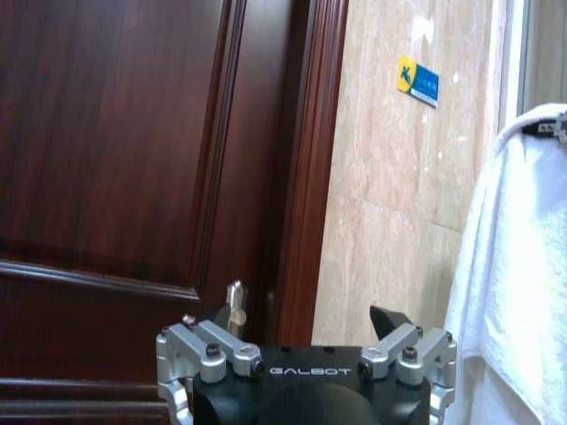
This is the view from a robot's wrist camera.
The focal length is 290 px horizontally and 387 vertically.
Operator: Estimate depth: the surface at (32, 191). Report lengths in mm.
Robot: 493 mm
Operator: What's the z-distance of the surface at (19, 308) from the camera (mm)?
Robot: 482 mm
Operator: Which one is closer up, the surface at (244, 86) or the surface at (468, 160)?
Robot: The surface at (244, 86)
Operator: The surface at (187, 285) is how far from the camera (mm)?
Robot: 574 mm
Operator: I need the actual distance from the surface at (468, 160) to the surface at (244, 276), not the on-screen one. Report lengths in mm.
Robot: 593 mm
Operator: Tell me the distance between the camera and the surface at (244, 276). Report lengths in mm.
Robot: 612 mm
Operator: Estimate the camera's range to the surface at (346, 312). Report lengths in mm.
Robot: 582 mm
